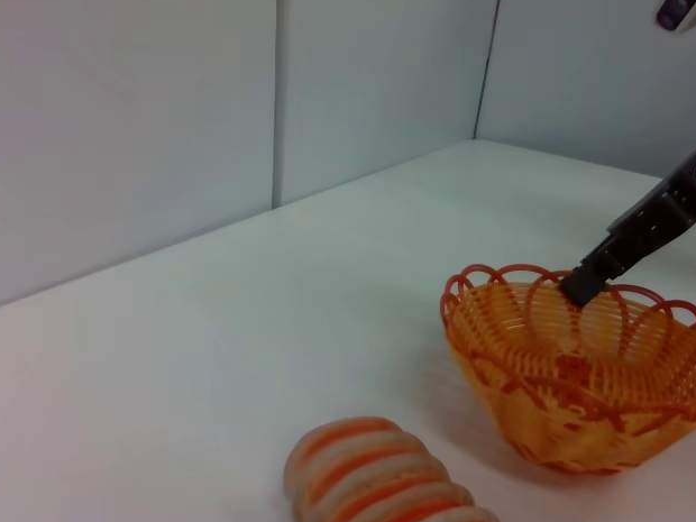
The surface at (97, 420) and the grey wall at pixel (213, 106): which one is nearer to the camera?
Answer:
The surface at (97, 420).
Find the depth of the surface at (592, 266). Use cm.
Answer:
37.1 centimeters.
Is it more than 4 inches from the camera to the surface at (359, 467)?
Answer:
Yes.
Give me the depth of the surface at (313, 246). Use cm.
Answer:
52.4 centimeters.
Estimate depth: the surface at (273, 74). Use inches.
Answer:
21.2 inches.
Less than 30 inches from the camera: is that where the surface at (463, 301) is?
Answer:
Yes.
